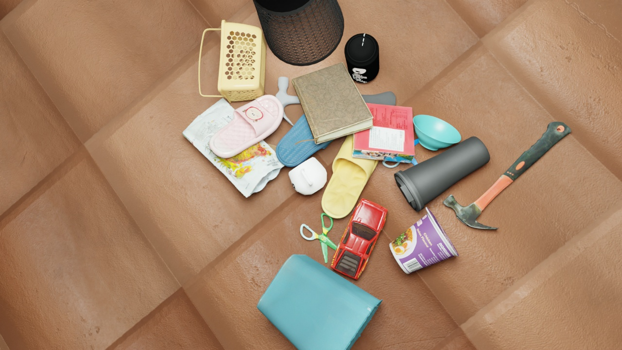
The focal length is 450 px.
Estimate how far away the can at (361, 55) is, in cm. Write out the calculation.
Edges: (361, 33), (361, 83)
True size across the line of sight ≈ 12.2 cm
Apparent size = 83 − 33 = 50 px
Distance = focal length × true size / apparent size = 450 × 12.2 / 50 = 109.8 cm
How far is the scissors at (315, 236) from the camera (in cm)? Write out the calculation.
Edges: (299, 228), (328, 260)
True size across the line of sight ≈ 10.8 cm
Apparent size = √((328 − 299)² + (260 − 228)²) = 43 px
Distance = focal length × true size / apparent size = 450 × 10.8 / 43 = 113.0 cm
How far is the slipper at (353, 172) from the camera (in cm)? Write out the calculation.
Edges: (353, 135), (333, 218)
True size across the line of sight ≈ 21.0 cm
Apparent size = √((353 − 333)² + (218 − 135)²) = 85 px
Distance = focal length × true size / apparent size = 450 × 21.0 / 85 = 111.2 cm
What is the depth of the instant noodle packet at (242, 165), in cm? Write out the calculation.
Edges: (200, 114), (268, 182)
True size across the line of sight ≈ 24.7 cm
Apparent size = √((268 − 200)² + (182 − 114)²) = 96 px
Distance = focal length × true size / apparent size = 450 × 24.7 / 96 = 115.8 cm
